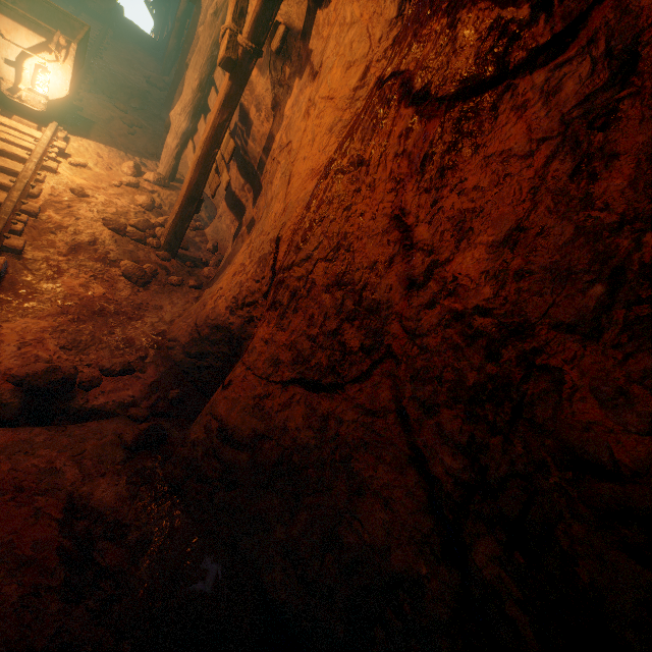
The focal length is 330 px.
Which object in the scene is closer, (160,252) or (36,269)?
(36,269)

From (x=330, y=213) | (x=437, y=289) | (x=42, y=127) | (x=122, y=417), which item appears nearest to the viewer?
(x=437, y=289)

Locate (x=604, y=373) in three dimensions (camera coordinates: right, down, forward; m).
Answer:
(0.88, 0.15, 1.03)

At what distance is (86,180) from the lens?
17.3 feet

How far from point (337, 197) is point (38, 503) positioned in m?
2.86

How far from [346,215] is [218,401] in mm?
1753

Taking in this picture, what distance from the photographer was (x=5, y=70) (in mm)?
4715

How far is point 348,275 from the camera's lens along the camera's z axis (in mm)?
2164

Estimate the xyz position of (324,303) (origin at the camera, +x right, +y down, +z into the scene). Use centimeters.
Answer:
(-1, -16, 228)

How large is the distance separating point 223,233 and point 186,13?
9418 mm

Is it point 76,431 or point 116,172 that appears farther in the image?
point 116,172

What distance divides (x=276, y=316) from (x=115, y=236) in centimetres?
345

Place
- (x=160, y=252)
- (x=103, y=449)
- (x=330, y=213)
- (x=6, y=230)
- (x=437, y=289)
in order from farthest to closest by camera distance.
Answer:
(x=160, y=252)
(x=6, y=230)
(x=103, y=449)
(x=330, y=213)
(x=437, y=289)

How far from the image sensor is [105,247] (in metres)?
4.37

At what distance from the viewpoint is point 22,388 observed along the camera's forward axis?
8.91ft

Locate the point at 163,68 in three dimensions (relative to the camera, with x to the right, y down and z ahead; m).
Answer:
(-5.44, -8.62, 10.92)

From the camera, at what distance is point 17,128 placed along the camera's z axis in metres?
4.98

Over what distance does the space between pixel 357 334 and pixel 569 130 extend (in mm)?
1354

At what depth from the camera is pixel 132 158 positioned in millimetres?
6676

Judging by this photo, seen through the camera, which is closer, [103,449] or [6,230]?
[103,449]

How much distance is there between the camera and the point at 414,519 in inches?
66.9

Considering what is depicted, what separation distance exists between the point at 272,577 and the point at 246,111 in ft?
19.5

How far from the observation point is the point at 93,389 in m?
3.10
